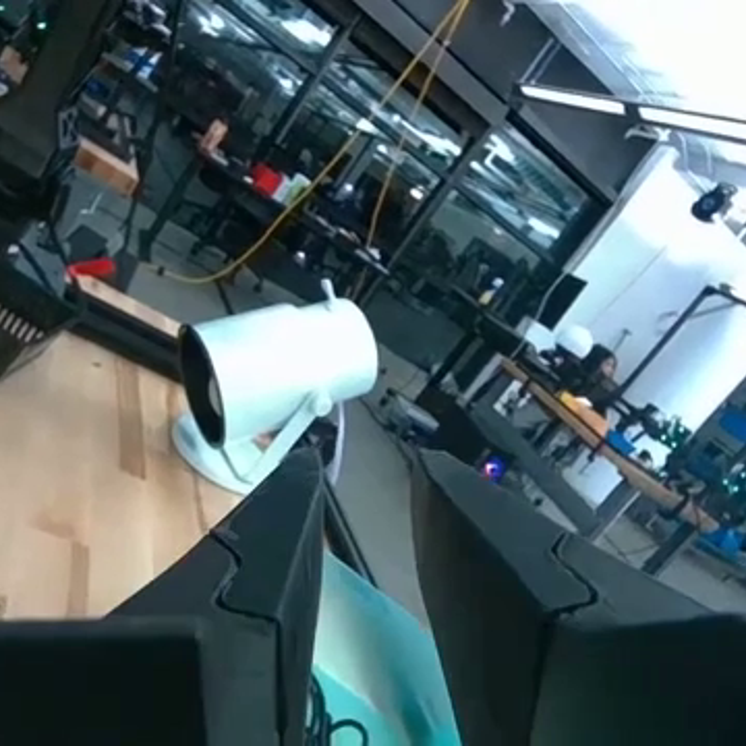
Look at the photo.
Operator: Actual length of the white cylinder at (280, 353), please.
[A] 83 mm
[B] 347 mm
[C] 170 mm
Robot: [C] 170 mm
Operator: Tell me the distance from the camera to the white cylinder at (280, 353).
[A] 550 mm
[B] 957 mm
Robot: [A] 550 mm
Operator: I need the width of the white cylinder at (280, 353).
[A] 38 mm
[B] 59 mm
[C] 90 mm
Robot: [C] 90 mm
